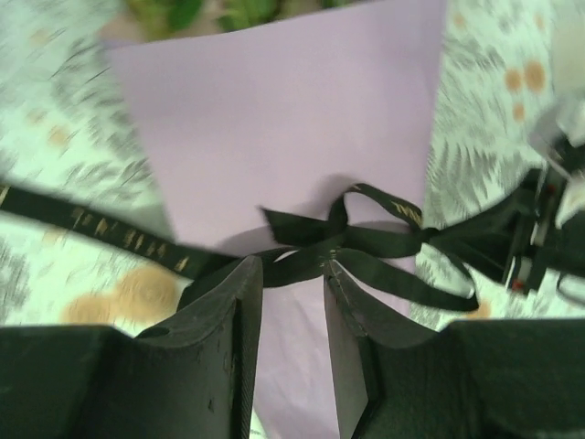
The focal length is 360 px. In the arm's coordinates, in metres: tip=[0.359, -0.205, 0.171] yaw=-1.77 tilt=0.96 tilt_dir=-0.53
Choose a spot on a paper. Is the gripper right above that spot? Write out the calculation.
Paper: pixel (277, 114)
Spot straight below the gripper: (226, 248)
Error right in the image ≈ 0.037 m
Error up in the image ≈ 0.099 m
Image right, in the arm's axes = (cos(yaw), sin(yaw)) = (cos(-1.77), sin(-1.77)) = (-0.198, -0.980)
Image up, in the arm's axes = (-sin(yaw), cos(yaw)) = (0.980, -0.198)
Move = error right × image right + error up × image up = 0.037 × (-0.198, -0.980) + 0.099 × (0.980, -0.198) = (0.090, -0.056) m
Goal = tip + move = (0.359, -0.205) + (0.090, -0.056) = (0.449, -0.261) m
Distance to move = √(0.090² + (-0.056)²) = 0.106 m
Lined up (within 0.02 m)? 0.106 ≥ 0.02, so no
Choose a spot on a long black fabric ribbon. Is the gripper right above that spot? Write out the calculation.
Long black fabric ribbon: pixel (313, 241)
Spot straight below the gripper: (226, 248)
Error right in the image ≈ 0.068 m
Error up in the image ≈ 0.003 m
Image right, in the arm's axes = (cos(yaw), sin(yaw)) = (cos(-1.77), sin(-1.77)) = (-0.198, -0.980)
Image up, in the arm's axes = (-sin(yaw), cos(yaw)) = (0.980, -0.198)
Move = error right × image right + error up × image up = 0.068 × (-0.198, -0.980) + 0.003 × (0.980, -0.198) = (-0.011, -0.067) m
Goal = tip + move = (0.359, -0.205) + (-0.011, -0.067) = (0.348, -0.272) m
Distance to move = √((-0.011)² + (-0.067)²) = 0.068 m
Lined up (within 0.02 m)? 0.068 ≥ 0.02, so no
